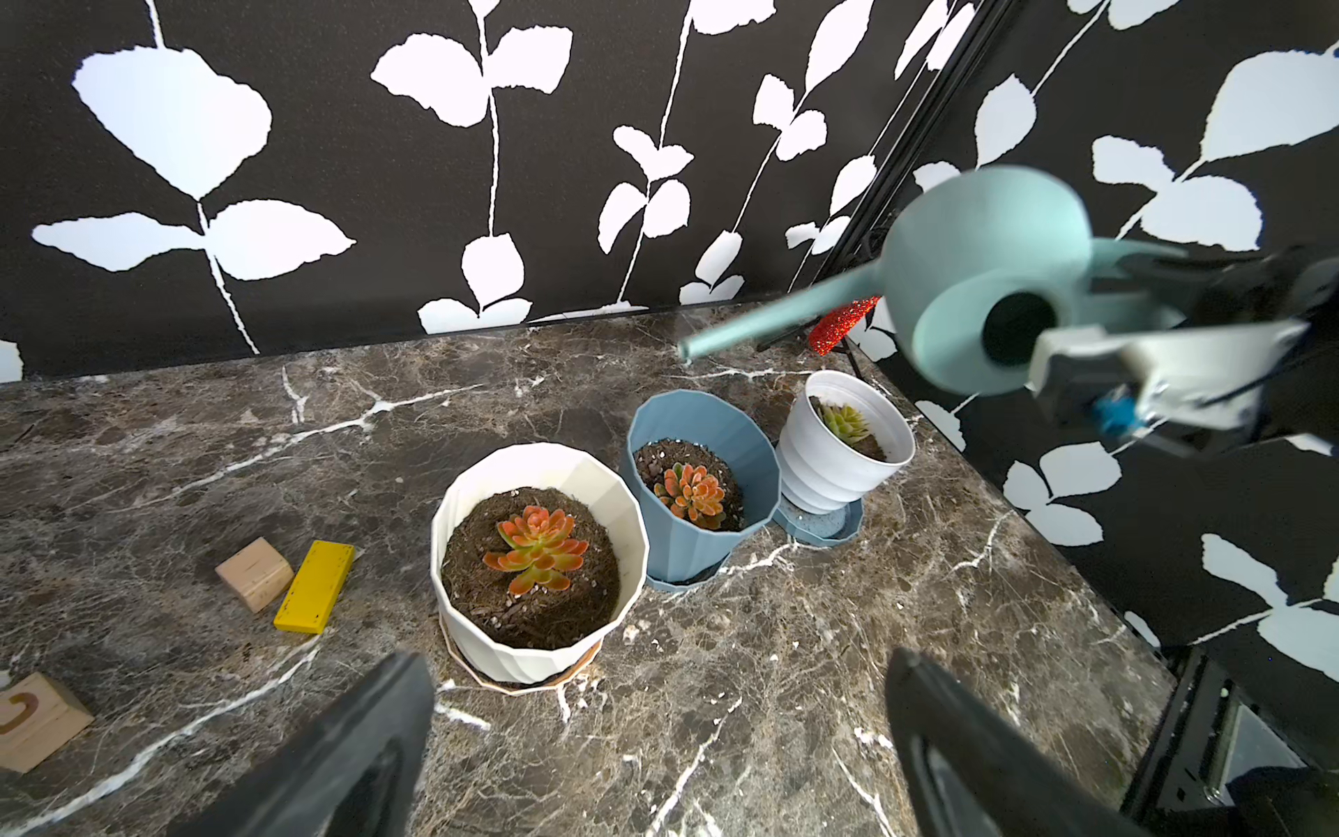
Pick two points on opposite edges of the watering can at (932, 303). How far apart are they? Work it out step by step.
Actual size ≈ 14.1 cm
Edges: (897, 217), (969, 392)
Size in pixels = √((969 − 897)² + (392 − 217)²) = 189 px
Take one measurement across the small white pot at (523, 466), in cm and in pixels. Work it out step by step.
Actual size ≈ 14.1 cm
Edges: (443, 621), (628, 491)
Size in pixels = √((628 − 443)² + (621 − 491)²) = 226 px
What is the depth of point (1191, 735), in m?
0.517
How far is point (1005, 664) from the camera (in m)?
0.508
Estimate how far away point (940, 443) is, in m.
0.738
